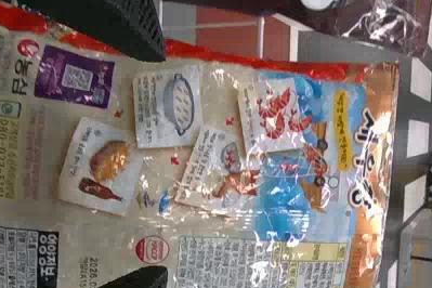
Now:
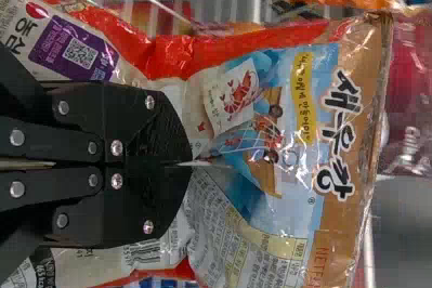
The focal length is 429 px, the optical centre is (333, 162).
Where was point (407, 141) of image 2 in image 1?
out of view
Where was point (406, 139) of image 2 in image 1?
out of view
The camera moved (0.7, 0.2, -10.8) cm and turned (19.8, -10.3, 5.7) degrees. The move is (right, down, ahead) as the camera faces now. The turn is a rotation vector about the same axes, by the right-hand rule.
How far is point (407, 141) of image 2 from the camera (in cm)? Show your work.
Same point in image 1: out of view, so can't triangulate
Estimated depth ≈ 35.0 cm
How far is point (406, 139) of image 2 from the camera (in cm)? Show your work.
Same point in image 1: out of view, so can't triangulate
Estimated depth ≈ 35.0 cm
